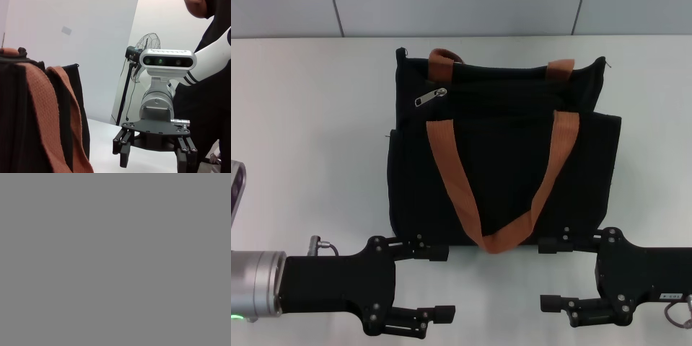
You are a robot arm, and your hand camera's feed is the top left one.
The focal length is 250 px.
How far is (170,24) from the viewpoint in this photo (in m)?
2.036

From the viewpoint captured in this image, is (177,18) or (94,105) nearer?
(94,105)

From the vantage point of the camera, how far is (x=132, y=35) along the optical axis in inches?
83.33

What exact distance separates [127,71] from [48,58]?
1740 mm

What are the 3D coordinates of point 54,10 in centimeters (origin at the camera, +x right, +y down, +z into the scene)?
(-19.4, -24.2, 79.1)

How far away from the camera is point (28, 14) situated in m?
0.800

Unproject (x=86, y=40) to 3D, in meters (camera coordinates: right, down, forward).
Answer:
(-0.093, -0.149, 0.797)

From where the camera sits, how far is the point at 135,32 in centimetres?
210.5

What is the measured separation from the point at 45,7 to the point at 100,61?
241mm

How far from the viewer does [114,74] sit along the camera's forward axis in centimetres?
81.0

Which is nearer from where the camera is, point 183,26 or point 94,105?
point 94,105

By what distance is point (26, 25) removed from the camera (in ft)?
2.647

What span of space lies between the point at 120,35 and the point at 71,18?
167mm

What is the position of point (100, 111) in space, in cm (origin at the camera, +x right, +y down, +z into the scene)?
(-5.0, 8.7, 83.6)

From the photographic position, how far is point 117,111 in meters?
2.610

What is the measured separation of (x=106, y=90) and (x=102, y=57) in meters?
0.114

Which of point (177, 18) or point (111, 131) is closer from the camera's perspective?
point (111, 131)

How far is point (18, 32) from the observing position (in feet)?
2.665

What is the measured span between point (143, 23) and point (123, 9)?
4.439ft

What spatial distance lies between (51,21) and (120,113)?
1.830m

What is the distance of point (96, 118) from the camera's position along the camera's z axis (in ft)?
2.764
